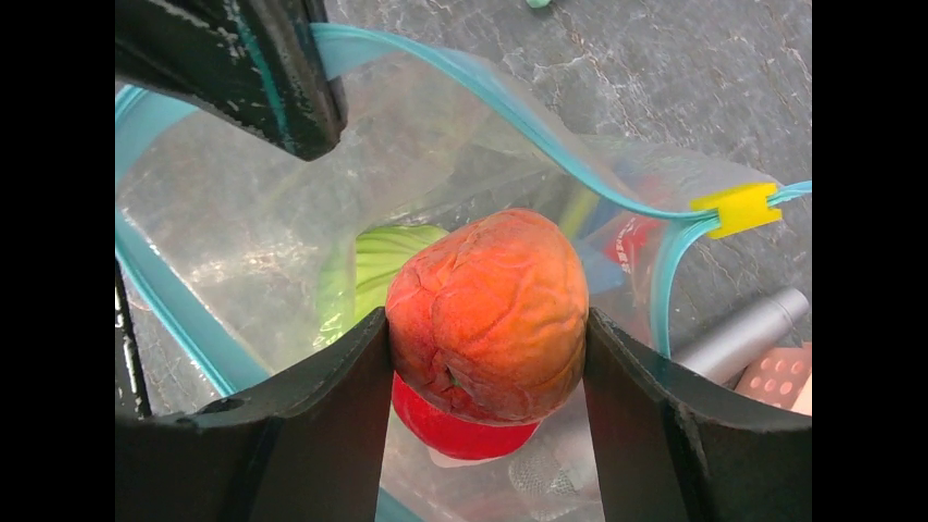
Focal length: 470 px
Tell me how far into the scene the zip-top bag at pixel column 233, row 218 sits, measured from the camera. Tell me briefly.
Close to 329 millimetres.
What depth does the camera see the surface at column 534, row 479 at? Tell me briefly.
Estimated at 282 millimetres.
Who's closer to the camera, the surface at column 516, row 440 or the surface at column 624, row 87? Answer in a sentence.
I'd say the surface at column 516, row 440.
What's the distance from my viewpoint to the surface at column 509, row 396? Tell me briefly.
Roughly 121 millimetres from the viewpoint.
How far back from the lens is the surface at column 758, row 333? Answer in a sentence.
The camera is 302 millimetres from the surface at column 758, row 333.
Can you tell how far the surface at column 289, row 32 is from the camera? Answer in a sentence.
I'd estimate 86 millimetres.
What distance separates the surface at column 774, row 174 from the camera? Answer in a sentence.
Its depth is about 343 millimetres.
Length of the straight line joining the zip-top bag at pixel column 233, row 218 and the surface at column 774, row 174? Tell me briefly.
approx 395 millimetres
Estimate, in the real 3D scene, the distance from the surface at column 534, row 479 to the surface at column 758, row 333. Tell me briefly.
Roughly 177 millimetres.
